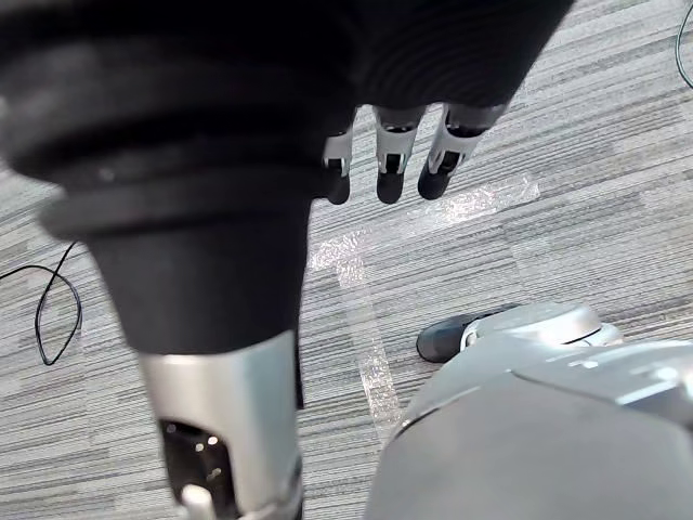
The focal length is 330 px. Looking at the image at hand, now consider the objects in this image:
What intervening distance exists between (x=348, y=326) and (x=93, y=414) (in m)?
0.629

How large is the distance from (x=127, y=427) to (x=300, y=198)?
87.0cm

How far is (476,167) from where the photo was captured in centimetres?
65.5

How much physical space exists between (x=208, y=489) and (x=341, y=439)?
0.584 meters

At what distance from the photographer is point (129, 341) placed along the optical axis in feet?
0.235

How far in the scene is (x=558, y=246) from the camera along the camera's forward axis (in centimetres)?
58.2

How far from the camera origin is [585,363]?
0.154 meters

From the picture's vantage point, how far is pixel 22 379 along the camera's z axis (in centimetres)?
80.7

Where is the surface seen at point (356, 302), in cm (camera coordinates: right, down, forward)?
(3.8, 6.1, 64.8)

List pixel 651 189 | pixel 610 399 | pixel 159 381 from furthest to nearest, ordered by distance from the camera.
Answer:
pixel 651 189 > pixel 610 399 > pixel 159 381

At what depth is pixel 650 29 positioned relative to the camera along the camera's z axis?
636 mm

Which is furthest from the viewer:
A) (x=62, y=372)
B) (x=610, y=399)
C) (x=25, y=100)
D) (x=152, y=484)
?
(x=62, y=372)

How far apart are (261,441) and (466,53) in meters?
0.100

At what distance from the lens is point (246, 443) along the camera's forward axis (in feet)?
0.242

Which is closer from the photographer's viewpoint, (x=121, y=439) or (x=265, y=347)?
(x=265, y=347)

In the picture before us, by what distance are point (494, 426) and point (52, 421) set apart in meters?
1.013

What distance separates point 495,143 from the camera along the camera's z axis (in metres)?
0.657

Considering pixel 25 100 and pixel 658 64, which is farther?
pixel 658 64

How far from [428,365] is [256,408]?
0.564 metres

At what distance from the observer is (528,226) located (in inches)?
23.73

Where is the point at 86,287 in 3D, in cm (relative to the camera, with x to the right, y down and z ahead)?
(-64.0, 4.0, 82.4)

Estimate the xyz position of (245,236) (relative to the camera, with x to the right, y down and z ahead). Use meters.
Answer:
(-0.018, -0.007, 0.063)

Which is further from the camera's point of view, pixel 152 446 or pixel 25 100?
pixel 152 446
